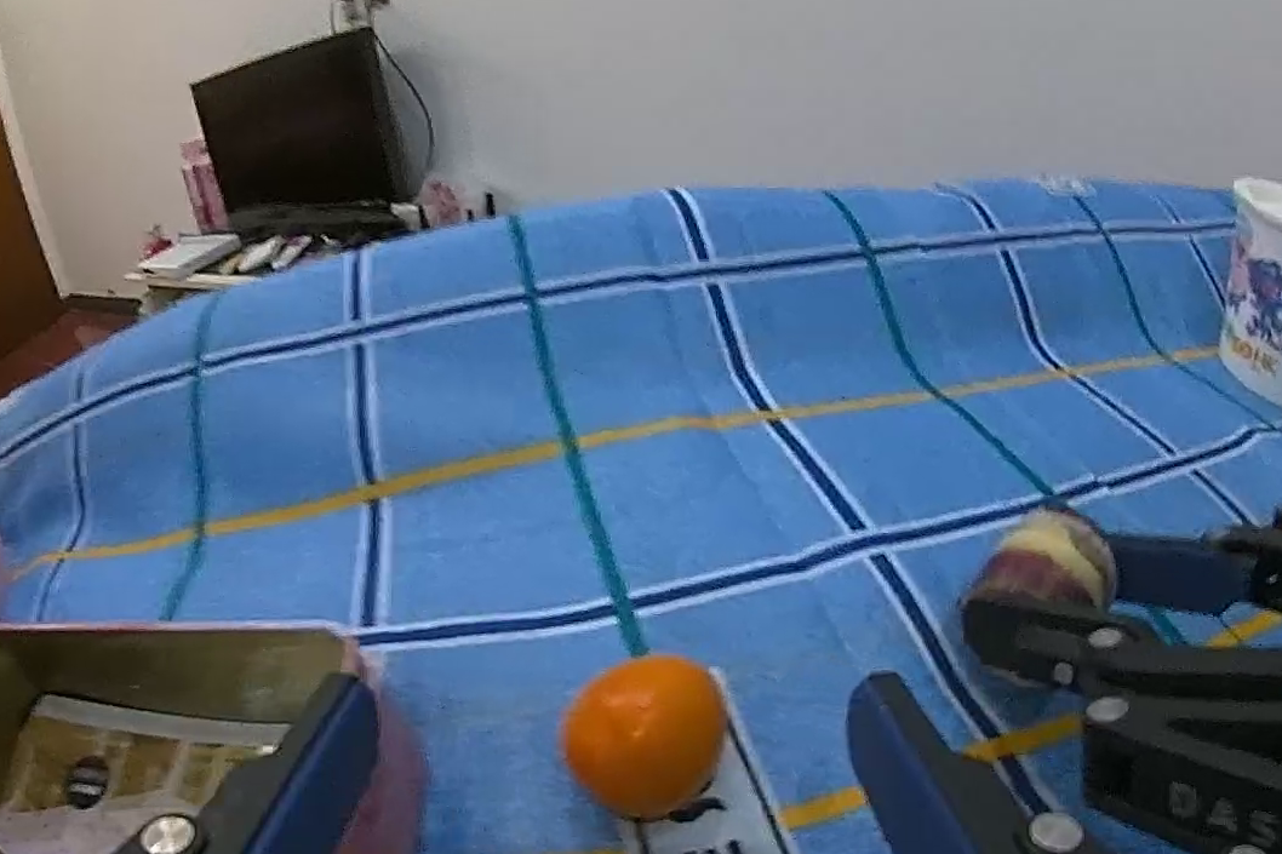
1. If the image were rotated a full 360 degrees, which side would the pink rectangular tin box at pixel column 148, row 669 be on, right or left?
[A] right
[B] left
B
2. Pulling the pink rectangular tin box at pixel column 148, row 669 toward the side edge of the photo it's closest to: right or left?
[A] right
[B] left
B
